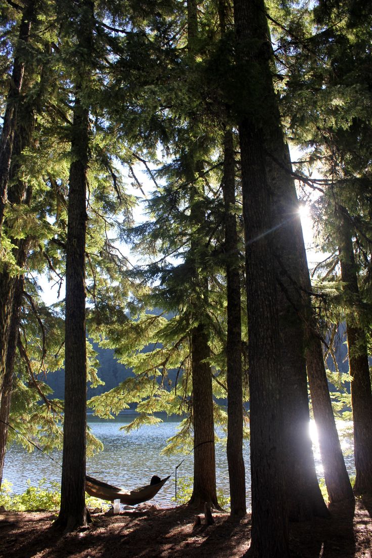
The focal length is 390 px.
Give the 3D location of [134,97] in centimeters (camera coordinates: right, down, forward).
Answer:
(-64, -225, 485)

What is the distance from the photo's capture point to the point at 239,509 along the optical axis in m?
5.70

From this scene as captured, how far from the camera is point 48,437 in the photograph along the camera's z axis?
340 inches

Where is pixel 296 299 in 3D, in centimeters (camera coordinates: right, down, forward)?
(149, 28, 528)

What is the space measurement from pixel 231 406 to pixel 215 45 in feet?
16.1

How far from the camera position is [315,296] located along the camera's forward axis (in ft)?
19.2

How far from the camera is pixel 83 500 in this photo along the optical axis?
17.3 ft

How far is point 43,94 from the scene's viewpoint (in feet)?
19.1

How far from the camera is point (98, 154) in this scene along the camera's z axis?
6.45 meters

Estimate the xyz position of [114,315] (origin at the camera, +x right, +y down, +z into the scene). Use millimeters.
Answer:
(-1392, 713, 7609)

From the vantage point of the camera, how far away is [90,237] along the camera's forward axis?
762cm

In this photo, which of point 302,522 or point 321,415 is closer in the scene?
point 302,522

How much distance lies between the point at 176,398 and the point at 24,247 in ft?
16.6

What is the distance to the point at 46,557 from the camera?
13.4ft

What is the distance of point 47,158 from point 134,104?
74.7 inches

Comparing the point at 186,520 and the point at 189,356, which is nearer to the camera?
the point at 186,520

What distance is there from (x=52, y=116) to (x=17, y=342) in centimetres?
449

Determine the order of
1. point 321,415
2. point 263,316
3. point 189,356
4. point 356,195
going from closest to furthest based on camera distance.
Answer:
point 263,316 < point 356,195 < point 321,415 < point 189,356

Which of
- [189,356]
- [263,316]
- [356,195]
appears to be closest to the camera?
[263,316]

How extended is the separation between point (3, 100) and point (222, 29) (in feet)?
13.9

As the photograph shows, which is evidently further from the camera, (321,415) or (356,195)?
(321,415)

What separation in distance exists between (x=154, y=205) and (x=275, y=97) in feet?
12.0

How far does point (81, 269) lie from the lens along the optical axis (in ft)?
20.0
